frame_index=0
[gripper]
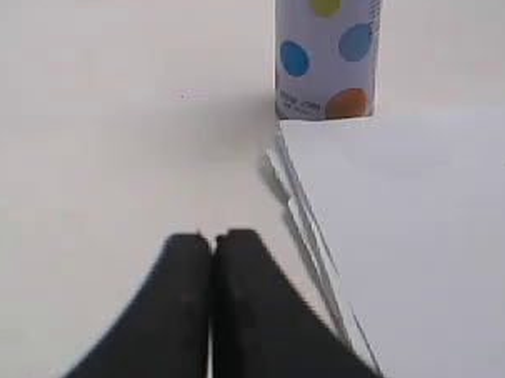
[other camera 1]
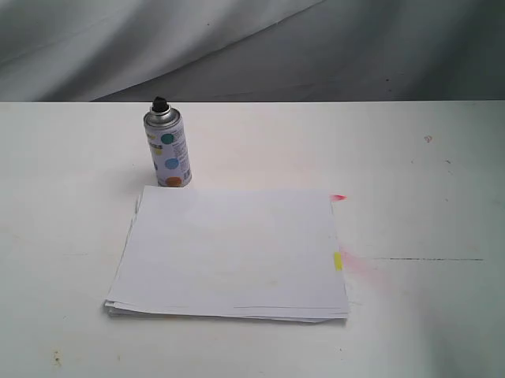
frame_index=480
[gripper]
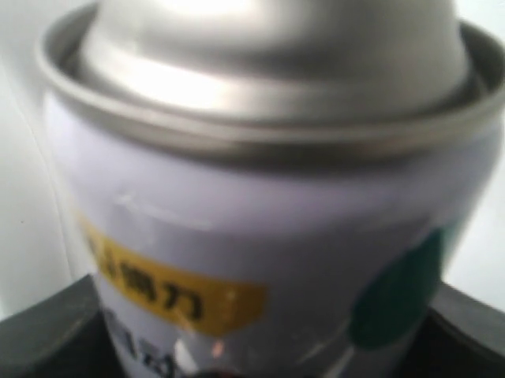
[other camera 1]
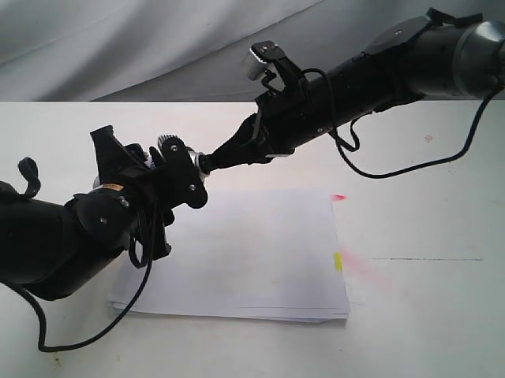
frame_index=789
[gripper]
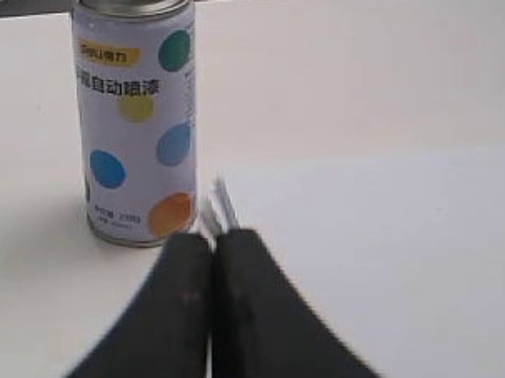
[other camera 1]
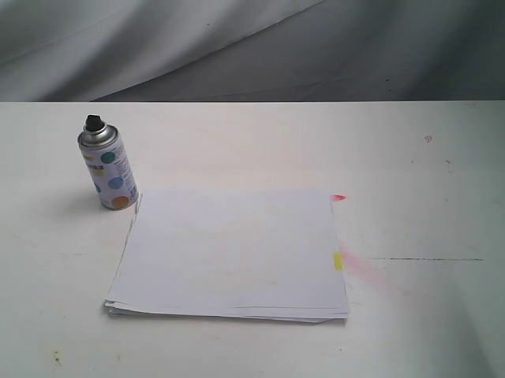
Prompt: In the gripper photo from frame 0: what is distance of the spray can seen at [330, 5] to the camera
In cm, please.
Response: 43.0 centimetres

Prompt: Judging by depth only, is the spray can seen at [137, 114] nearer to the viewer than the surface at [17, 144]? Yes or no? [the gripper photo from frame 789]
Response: yes

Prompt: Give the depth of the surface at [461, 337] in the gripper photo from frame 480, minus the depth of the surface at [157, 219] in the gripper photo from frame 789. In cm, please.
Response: -34.9 centimetres

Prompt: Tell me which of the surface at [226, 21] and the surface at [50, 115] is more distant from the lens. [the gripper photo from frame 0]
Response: the surface at [226, 21]

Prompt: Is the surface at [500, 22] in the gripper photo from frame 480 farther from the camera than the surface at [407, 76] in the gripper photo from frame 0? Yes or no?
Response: no

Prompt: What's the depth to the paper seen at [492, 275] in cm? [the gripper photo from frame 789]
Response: 41.2 centimetres

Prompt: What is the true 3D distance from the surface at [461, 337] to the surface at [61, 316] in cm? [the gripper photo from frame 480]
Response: 7.5 centimetres

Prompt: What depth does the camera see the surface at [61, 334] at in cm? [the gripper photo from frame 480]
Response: 7.0 centimetres

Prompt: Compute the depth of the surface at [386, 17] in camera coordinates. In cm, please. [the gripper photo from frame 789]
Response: 68.2 centimetres

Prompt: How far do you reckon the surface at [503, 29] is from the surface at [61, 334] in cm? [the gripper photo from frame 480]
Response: 19.9 centimetres

